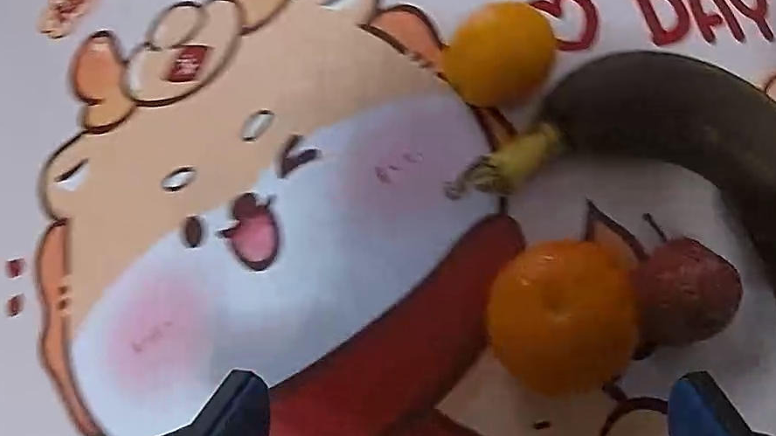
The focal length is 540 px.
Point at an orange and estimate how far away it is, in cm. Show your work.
Pixel: (560, 312)
Endpoints: (546, 243), (577, 391)
Size in pixels = √((577 - 546)² + (391 - 243)²) = 151 px
Real size ≈ 3.8 cm
Depth = focal length × real size / size in pixels = 540 × 3.8 / 151 = 13.6 cm
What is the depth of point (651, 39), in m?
0.18
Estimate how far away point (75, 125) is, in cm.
16.5
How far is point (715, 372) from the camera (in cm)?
15.3
